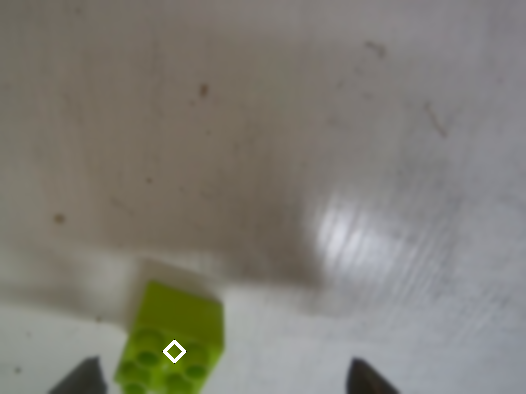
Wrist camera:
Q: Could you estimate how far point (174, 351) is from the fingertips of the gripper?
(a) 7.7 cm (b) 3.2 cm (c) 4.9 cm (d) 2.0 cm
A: (d)
